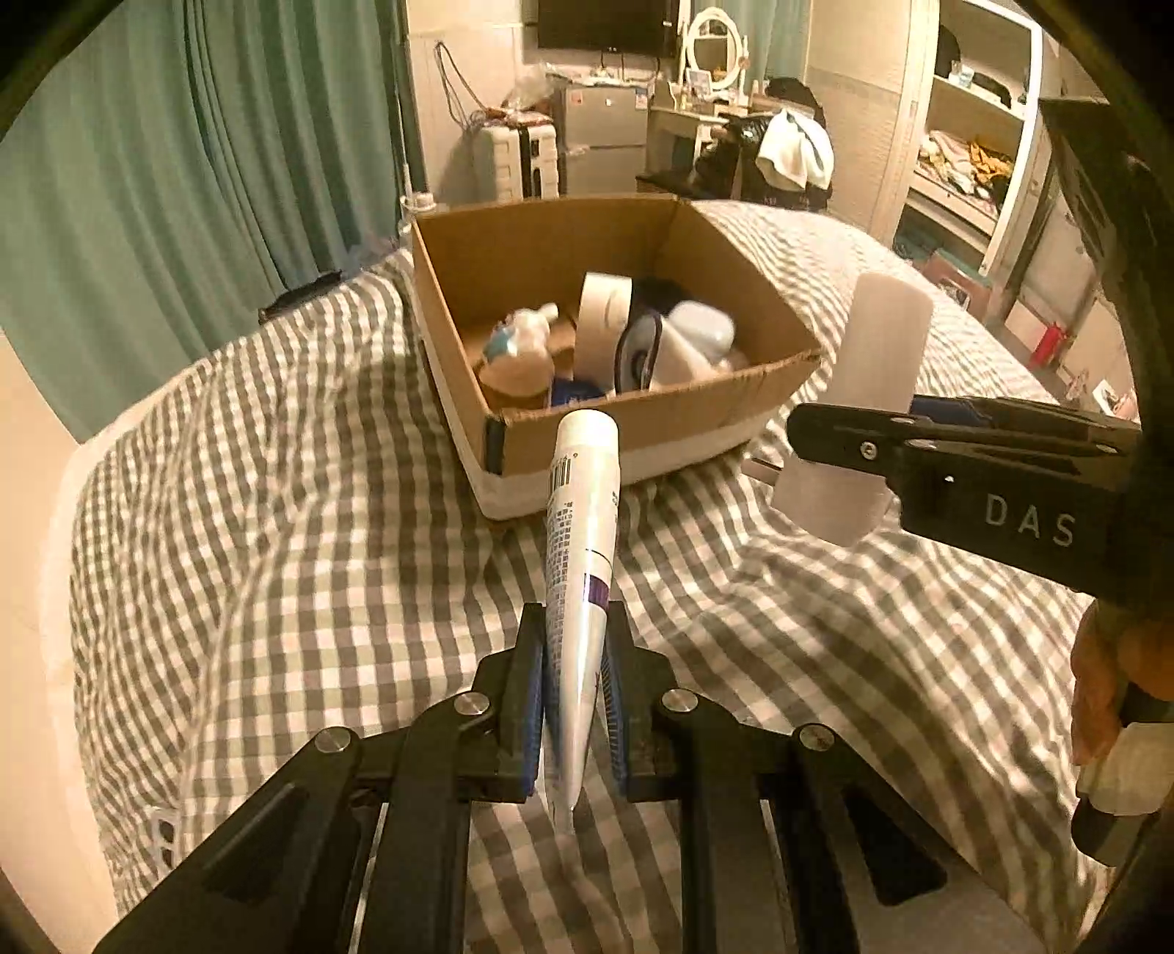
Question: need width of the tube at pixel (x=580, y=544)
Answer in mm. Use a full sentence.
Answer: The span of the tube at pixel (x=580, y=544) from edge to edge is 14 mm.

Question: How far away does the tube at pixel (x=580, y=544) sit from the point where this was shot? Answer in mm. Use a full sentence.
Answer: The z-distance from the camera to the tube at pixel (x=580, y=544) is 106 mm.

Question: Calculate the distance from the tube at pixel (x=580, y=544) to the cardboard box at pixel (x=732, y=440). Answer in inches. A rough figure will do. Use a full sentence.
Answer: The 3D distance between the tube at pixel (x=580, y=544) and the cardboard box at pixel (x=732, y=440) comes to 9 in.

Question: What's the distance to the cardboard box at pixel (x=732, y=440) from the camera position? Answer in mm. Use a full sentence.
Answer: The cardboard box at pixel (x=732, y=440) sits 289 mm from the camera.

